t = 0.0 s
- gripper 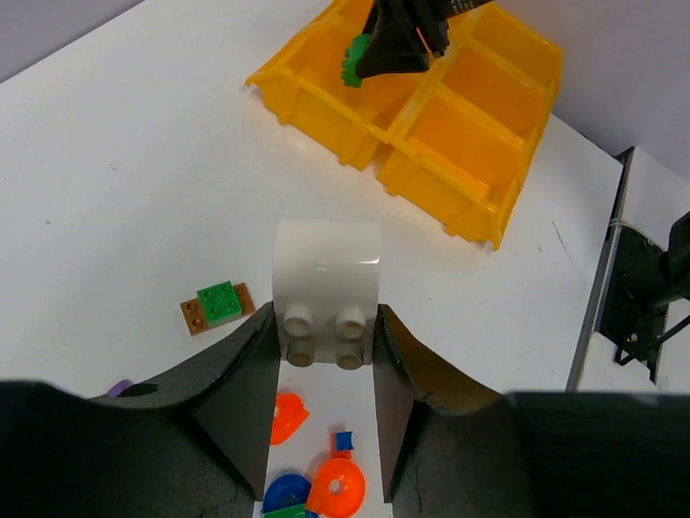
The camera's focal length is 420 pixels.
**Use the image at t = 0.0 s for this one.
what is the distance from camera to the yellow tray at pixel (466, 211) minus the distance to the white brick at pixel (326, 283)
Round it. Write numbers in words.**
Thirty-six centimetres.

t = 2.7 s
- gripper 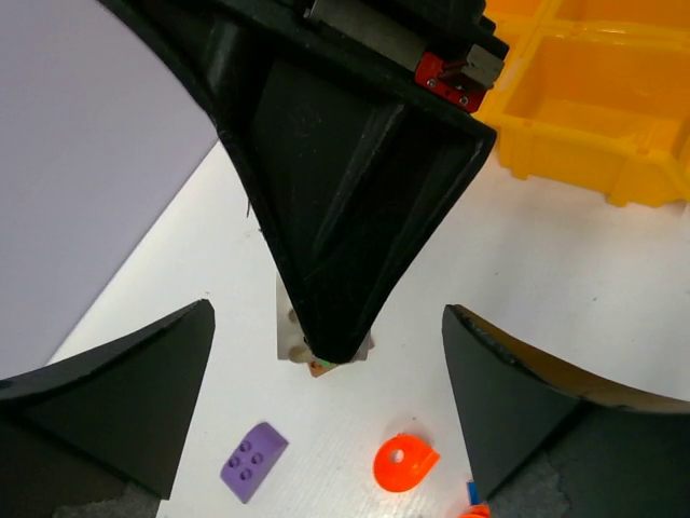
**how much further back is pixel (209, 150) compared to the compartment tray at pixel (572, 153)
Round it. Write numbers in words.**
Twenty-three centimetres.

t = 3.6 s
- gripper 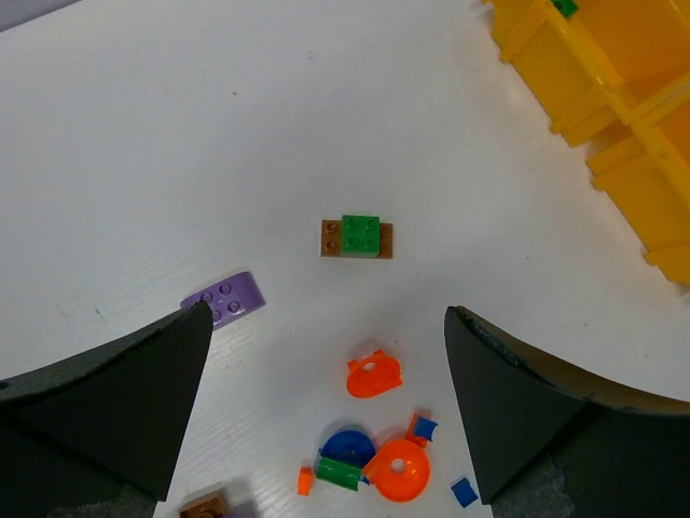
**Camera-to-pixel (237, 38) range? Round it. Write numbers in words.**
Thirty-nine centimetres.

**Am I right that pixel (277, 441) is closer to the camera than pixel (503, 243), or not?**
Yes.

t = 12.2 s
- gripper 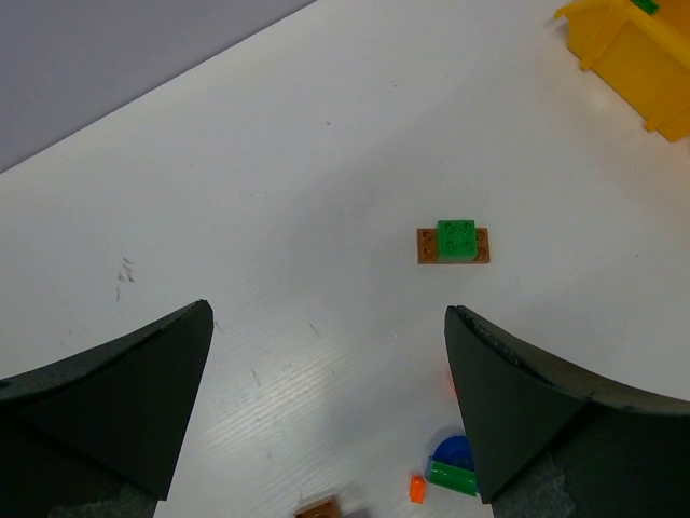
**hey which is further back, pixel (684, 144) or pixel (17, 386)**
Pixel (684, 144).

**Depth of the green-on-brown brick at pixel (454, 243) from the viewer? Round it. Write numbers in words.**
Thirty-five centimetres.

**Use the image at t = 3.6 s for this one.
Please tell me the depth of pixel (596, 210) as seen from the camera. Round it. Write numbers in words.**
Forty-one centimetres.

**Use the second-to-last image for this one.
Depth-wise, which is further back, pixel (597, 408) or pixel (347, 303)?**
Pixel (347, 303).

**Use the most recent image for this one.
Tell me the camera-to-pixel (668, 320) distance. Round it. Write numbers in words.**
Thirty-six centimetres.

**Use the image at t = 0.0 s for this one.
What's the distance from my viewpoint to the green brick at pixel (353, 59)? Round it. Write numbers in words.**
Forty-three centimetres.

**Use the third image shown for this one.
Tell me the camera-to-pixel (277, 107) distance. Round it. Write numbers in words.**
Thirty-nine centimetres.

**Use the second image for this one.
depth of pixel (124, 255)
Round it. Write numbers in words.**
Fifty-four centimetres.

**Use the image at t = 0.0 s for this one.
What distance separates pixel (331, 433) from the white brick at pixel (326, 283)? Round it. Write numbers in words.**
Thirty-one centimetres.

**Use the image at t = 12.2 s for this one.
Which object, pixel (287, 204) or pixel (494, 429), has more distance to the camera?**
Pixel (287, 204).

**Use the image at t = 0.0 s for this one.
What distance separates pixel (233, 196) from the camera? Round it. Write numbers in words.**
Forty-five centimetres.

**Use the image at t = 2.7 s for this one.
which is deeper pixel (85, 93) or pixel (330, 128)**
Pixel (85, 93).

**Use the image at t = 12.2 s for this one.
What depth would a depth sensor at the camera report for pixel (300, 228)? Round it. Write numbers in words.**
Forty centimetres.

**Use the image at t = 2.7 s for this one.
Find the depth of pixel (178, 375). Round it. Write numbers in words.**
Twelve centimetres.

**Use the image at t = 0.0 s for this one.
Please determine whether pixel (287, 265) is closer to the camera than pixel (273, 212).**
Yes.

